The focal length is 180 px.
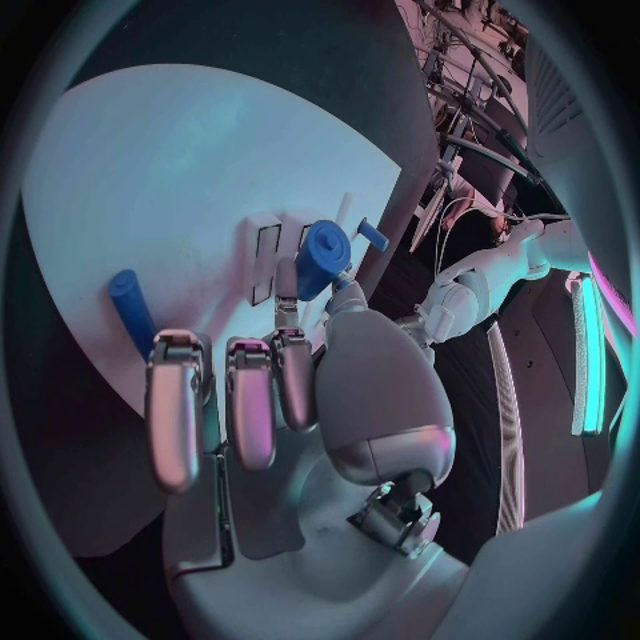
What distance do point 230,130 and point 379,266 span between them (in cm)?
59.2

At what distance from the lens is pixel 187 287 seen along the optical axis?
0.309 ft

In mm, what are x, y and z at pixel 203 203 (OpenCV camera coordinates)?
(-59, -49, 77)

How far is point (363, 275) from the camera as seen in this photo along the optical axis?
465mm

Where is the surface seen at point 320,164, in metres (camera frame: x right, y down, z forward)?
(0.005, -0.100, 0.125)

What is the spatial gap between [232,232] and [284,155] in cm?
5.3

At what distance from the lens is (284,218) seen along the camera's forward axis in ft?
0.413

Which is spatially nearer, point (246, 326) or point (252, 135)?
point (252, 135)

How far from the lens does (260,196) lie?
104 millimetres

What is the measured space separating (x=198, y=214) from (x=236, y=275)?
0.050 m

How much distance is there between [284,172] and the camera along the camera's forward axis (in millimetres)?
106

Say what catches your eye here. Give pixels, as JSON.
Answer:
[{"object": "tall blue peg", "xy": [128, 304]}]

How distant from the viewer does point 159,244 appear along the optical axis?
6.8cm

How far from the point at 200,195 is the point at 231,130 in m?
0.031

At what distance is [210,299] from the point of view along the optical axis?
11.4cm

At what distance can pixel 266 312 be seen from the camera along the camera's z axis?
18.2 cm

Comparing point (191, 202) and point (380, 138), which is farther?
point (380, 138)

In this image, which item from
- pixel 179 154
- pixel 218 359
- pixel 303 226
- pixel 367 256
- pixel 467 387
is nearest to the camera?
pixel 179 154
